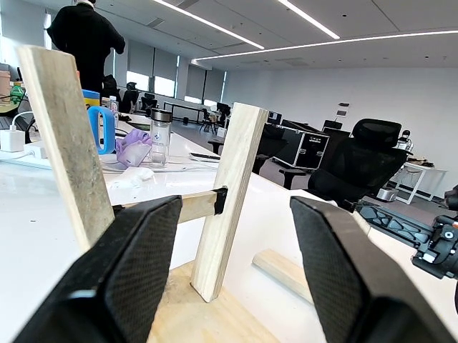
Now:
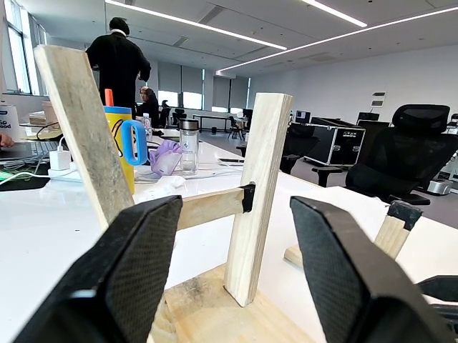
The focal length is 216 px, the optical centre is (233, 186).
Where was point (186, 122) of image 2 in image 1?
[158, 113]
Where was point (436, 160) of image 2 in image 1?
[387, 170]
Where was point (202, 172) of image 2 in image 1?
[172, 166]
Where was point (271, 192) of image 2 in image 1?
[242, 196]
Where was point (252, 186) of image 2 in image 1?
[225, 190]
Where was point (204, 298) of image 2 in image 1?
[170, 294]
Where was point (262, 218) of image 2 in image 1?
[231, 220]
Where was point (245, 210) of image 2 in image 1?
[216, 212]
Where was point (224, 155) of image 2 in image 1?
[195, 149]
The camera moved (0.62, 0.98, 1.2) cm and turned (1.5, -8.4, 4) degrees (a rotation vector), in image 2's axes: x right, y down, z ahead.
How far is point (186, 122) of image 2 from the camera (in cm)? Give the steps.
In image 1: (158, 113)
Lens distortion: small
Corrected for the turn = (158, 113) rotated by (-1.5, 8.4, -4) degrees = (188, 126)
Parallax in y = 126 - 122 = 4 px, too small to triangulate
Estimated depth ≈ 73.1 cm
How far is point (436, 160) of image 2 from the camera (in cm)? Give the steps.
In image 1: (387, 170)
Lens distortion: small
Corrected for the turn = (387, 170) rotated by (-1.5, 8.4, -4) degrees = (439, 161)
Parallax in x = 439 - 436 = 3 px, too small to triangulate
Estimated depth ≈ 118.4 cm
